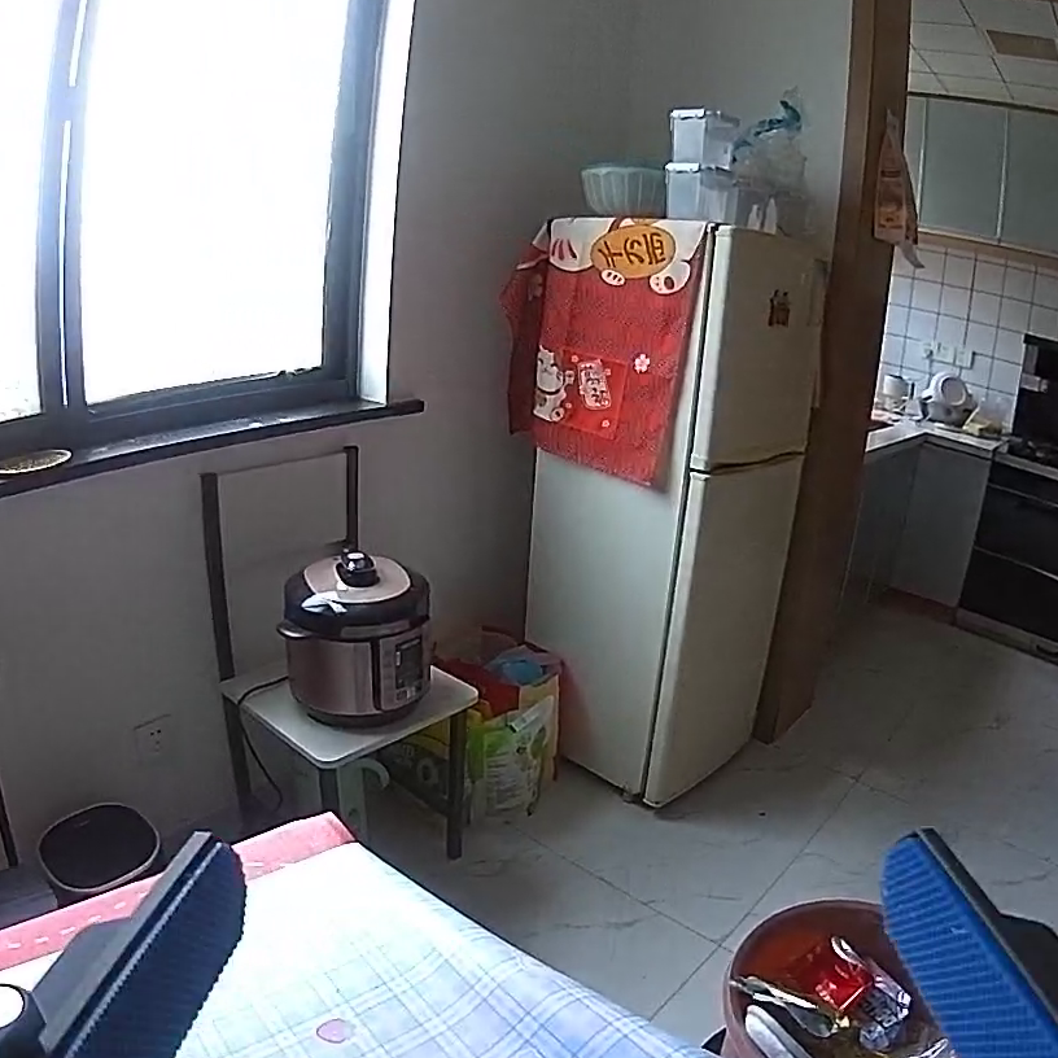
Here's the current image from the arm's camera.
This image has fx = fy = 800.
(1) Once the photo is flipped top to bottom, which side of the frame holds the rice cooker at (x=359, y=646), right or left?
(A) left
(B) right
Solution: A
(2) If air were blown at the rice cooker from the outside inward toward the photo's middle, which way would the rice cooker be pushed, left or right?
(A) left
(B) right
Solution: B
